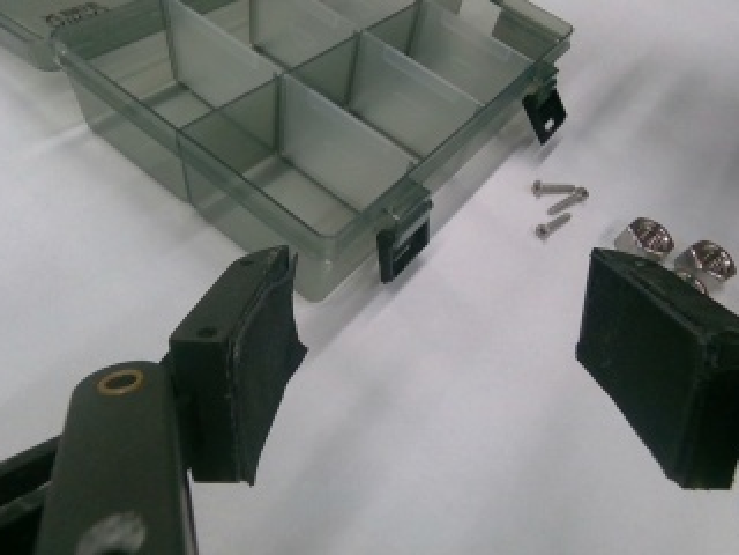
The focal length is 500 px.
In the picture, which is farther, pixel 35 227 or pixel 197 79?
pixel 197 79

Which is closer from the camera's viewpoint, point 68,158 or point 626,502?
point 626,502

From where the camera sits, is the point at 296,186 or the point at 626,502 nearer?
the point at 626,502

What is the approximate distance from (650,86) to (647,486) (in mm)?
251

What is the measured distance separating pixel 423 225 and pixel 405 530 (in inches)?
4.08

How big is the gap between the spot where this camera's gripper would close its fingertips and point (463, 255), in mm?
101

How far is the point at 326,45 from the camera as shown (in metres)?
0.229

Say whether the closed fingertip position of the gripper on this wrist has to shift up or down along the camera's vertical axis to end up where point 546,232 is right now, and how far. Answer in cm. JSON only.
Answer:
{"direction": "up", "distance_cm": 2.2}

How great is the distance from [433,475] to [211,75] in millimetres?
181

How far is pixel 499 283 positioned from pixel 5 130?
205 millimetres

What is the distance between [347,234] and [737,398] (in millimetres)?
112

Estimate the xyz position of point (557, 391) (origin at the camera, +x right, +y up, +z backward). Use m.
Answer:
(0.069, -0.042, -0.182)

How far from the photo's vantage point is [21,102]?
21.0 cm

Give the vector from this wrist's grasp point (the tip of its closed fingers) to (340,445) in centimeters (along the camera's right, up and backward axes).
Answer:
(-2.3, -5.1, -4.7)

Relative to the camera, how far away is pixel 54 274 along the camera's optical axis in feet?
0.566

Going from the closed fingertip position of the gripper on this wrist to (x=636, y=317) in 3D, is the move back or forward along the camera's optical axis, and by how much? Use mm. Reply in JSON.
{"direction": "back", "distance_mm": 42}

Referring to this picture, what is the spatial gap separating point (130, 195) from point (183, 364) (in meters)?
0.145

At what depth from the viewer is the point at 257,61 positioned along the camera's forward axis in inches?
7.53

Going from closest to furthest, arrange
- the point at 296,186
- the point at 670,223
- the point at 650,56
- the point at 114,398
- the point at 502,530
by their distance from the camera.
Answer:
the point at 114,398
the point at 502,530
the point at 296,186
the point at 670,223
the point at 650,56

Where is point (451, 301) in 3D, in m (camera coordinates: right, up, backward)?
(0.032, -0.009, -0.195)

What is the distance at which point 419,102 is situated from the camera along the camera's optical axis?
0.216 metres

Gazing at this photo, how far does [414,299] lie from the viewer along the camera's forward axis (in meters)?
0.192

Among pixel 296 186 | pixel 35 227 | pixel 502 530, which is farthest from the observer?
pixel 296 186

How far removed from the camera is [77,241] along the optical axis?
0.591 feet

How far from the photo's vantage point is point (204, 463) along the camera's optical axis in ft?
0.252

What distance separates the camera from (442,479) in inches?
6.20

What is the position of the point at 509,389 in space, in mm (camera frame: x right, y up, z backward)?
(50, -40, -178)
